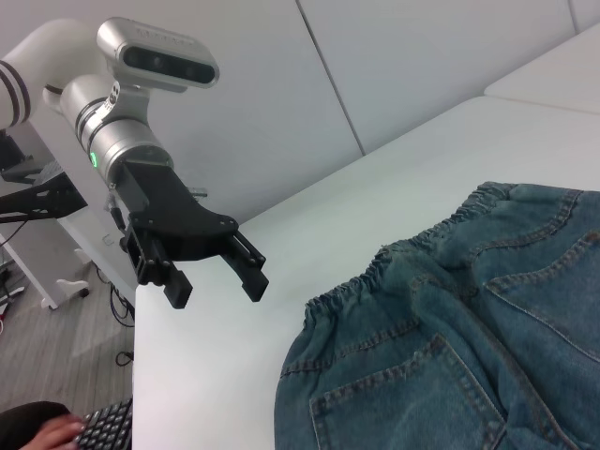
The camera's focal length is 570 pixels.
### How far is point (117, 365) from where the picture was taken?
243.5 centimetres

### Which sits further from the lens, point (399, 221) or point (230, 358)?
Point (399, 221)

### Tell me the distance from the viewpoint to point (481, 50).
88.5 centimetres

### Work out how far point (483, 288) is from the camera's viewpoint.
44.7 centimetres

